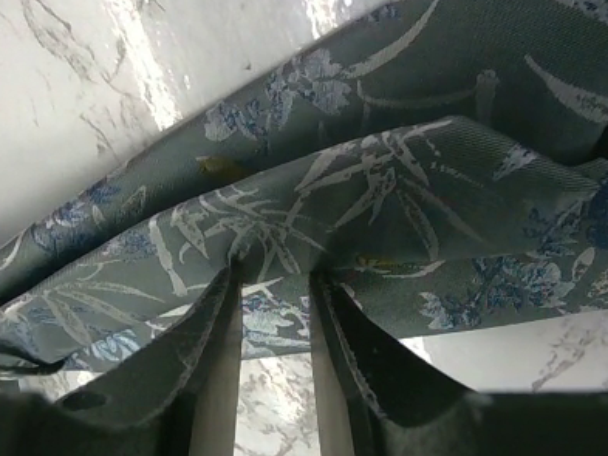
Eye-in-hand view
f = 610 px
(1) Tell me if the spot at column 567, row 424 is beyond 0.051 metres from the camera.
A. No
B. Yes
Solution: A. No
